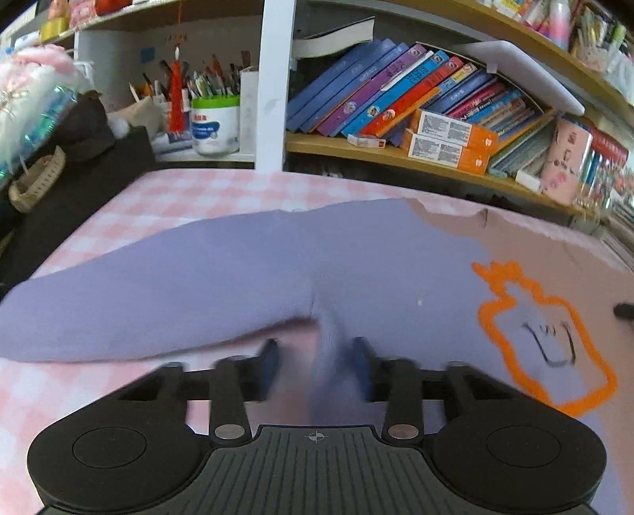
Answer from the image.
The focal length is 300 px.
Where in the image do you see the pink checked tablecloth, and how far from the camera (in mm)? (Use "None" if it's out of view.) column 190, row 190, 342mm
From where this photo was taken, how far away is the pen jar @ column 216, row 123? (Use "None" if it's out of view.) 419mm
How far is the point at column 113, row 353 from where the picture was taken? 136mm
